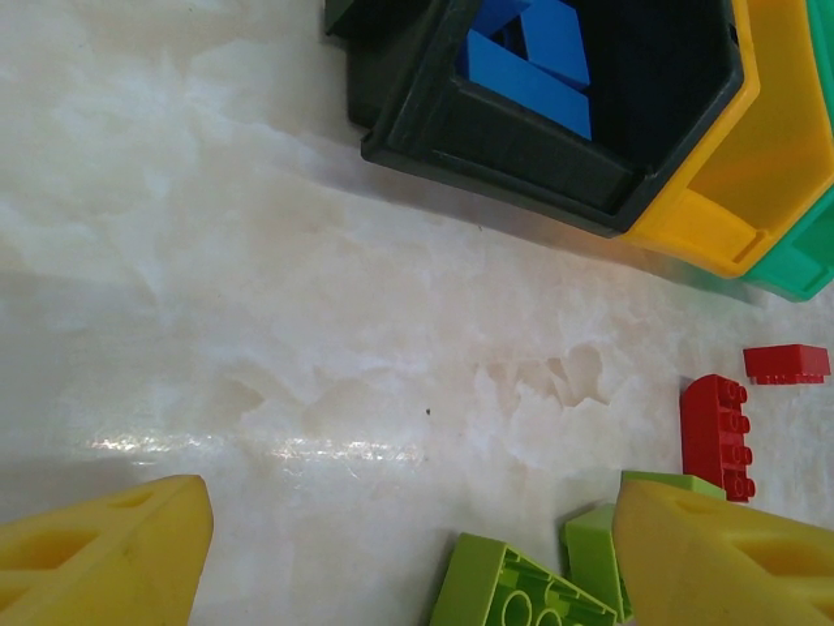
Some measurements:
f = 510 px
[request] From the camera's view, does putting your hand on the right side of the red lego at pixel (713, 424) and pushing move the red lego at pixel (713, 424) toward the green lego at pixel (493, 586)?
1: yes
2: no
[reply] 1
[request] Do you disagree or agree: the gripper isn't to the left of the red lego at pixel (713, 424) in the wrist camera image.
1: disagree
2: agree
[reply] 1
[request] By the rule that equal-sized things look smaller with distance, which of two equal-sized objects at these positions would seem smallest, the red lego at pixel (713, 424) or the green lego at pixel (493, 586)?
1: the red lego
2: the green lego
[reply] 1
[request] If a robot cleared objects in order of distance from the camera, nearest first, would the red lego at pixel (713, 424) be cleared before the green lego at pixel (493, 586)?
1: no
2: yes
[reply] 1
